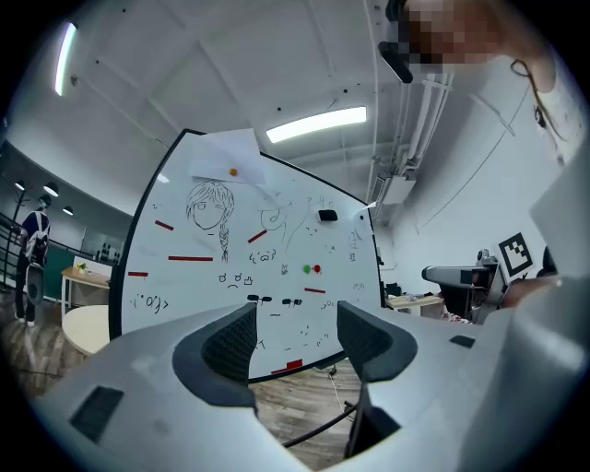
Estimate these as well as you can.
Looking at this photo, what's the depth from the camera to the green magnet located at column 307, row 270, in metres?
approx. 0.537 metres
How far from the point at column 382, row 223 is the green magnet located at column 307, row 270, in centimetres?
approx. 483.5 centimetres
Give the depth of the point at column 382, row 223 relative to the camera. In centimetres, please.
approx. 437.1 centimetres
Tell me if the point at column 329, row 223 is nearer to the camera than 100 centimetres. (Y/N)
Y
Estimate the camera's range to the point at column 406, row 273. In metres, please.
approx. 3.189 metres
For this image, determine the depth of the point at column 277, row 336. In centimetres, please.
approx. 39.8 centimetres
